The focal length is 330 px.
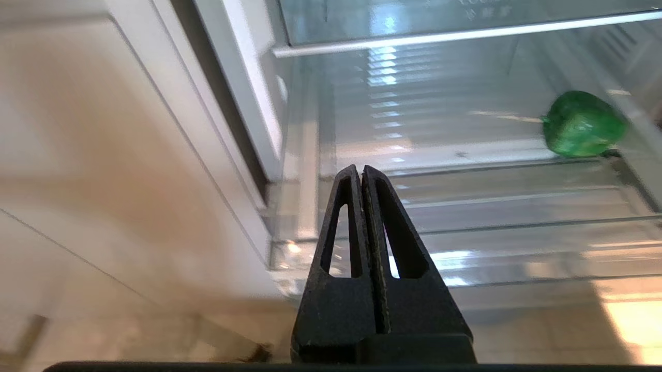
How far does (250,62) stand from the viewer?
16.44 inches

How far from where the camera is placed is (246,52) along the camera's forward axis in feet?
1.341

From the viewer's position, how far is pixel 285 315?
1.209m

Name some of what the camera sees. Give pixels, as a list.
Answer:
- pepper [582, 123]

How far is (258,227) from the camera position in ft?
2.513
